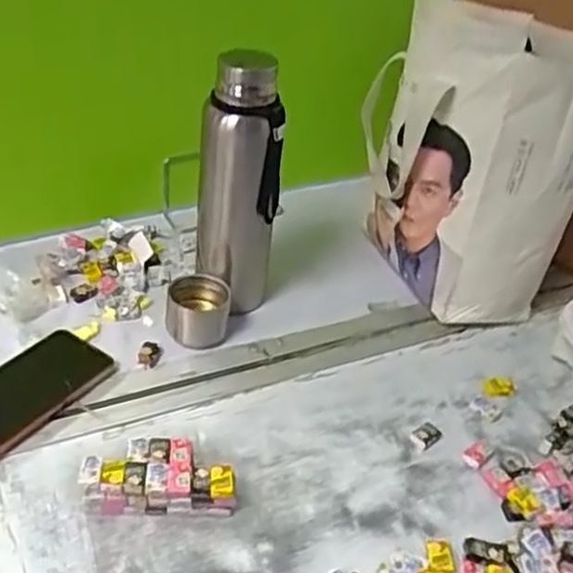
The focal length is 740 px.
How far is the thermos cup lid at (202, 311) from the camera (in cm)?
74.8
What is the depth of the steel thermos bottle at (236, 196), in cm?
72.8
